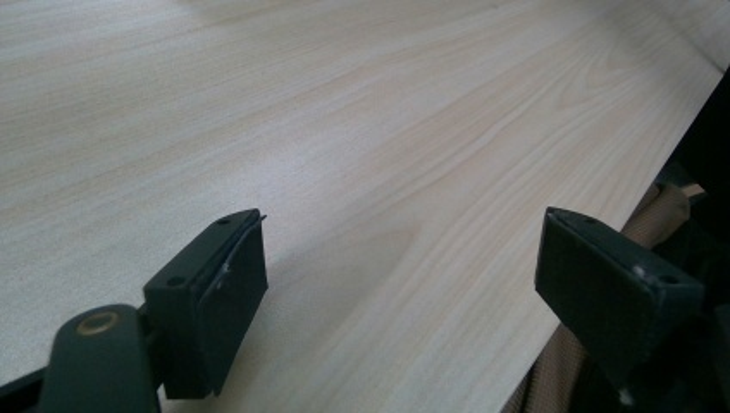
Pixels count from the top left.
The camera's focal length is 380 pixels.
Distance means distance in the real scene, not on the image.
Measured point to point, point [142, 214] and point [129, 85] are 5.1 centimeters apart.
The depth at point [668, 317] is 6.2 centimeters.
Point [166, 166] has a depth from the camera of 12.9 centimeters.
Of the two, point [142, 214] and point [513, 353], the one nearest the camera is point [142, 214].
In camera coordinates, point [548, 324] has a depth of 15.8 centimeters.
The distance between the lens and point [605, 30] is 29.1 centimeters.
The vector from point [605, 30] to point [668, 317] has a length of 31.1 centimeters.
The z-distance from the camera to point [129, 85] is 13.5 centimeters.
